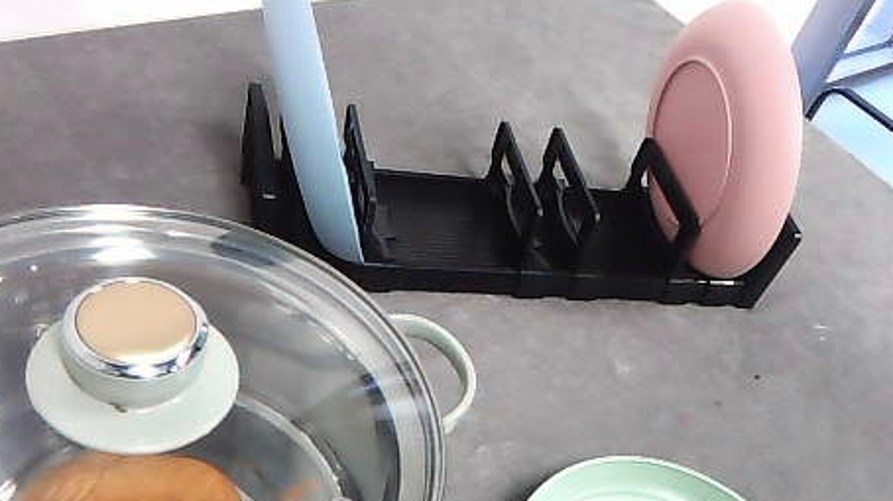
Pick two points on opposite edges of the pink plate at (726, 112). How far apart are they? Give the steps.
Physical size: about 19.4 cm
Edge pixels: (724, 2), (724, 276)
Size in the image = 276 - 2 = 274 px
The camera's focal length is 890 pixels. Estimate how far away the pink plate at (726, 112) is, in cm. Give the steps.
Depth = focal length * physical size / size in the image = 890 * 19.4 / 274 = 63.0 cm
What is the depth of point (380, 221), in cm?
66.2
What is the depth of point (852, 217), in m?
0.89
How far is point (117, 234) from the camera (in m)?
0.41
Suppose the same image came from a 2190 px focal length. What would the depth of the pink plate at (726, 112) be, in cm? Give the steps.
Depth = focal length * physical size / size in the image = 2190 * 19.4 / 274 = 155.1 cm
